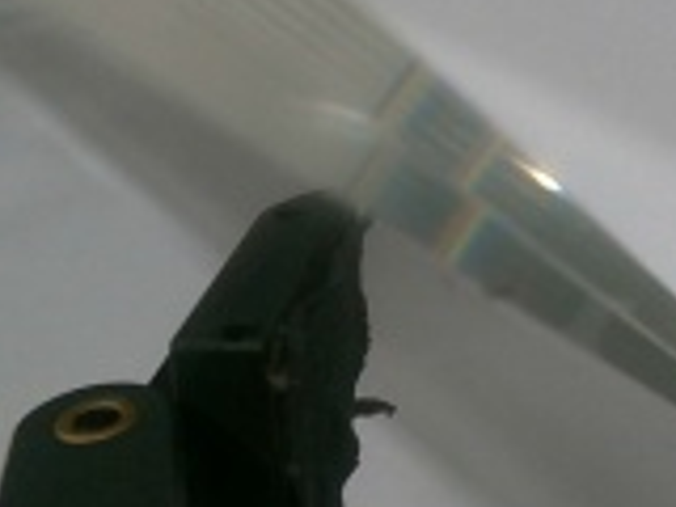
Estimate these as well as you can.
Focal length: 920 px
Operator: So how far away from us is the spot at pixel (433,395) in this picture, in millimeters? Format: JSON
Robot: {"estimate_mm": 206}
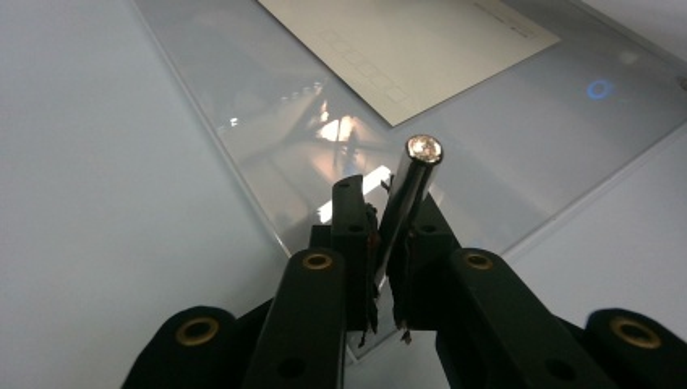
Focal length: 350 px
Operator: So how far away from us is the spot at pixel (89,89) in this picture, in millimeters? Format: JSON
Robot: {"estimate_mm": 207}
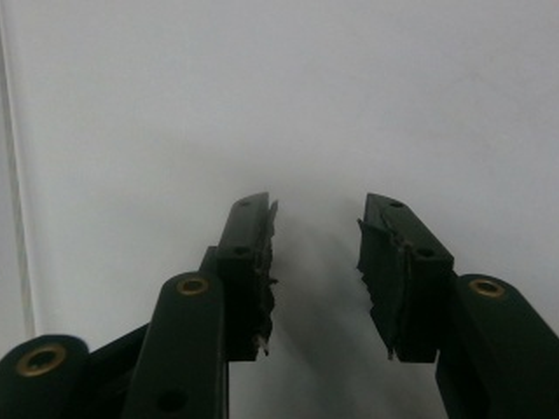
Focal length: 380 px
Operator: So how far away from us is the spot at pixel (339,370) in this picture, in millimeters? Format: JSON
Robot: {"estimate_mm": 120}
